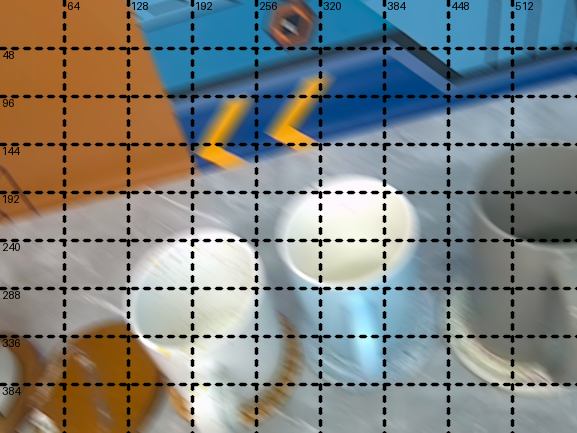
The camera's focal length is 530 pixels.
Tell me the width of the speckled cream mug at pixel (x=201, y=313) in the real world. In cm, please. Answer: 8.0 cm
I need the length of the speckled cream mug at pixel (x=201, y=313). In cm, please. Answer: 11.9 cm
